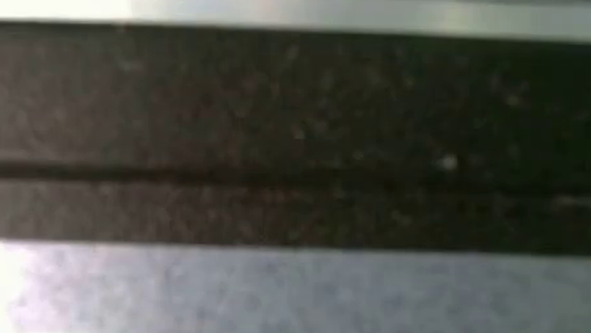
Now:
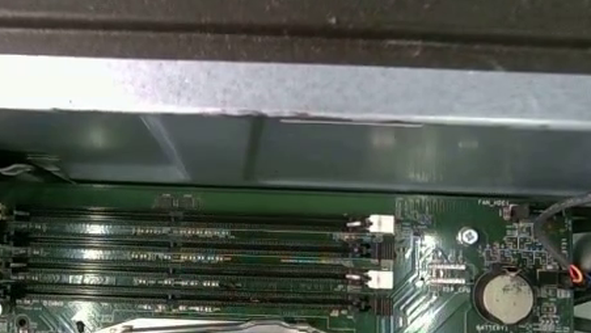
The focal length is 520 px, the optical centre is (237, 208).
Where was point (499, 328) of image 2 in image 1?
out of view
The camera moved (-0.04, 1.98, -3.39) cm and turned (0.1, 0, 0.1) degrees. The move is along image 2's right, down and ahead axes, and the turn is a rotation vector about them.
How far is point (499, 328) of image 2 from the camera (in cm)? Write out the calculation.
Same point in image 1: out of view, so can't triangulate
Depth ≈ 20.7 cm
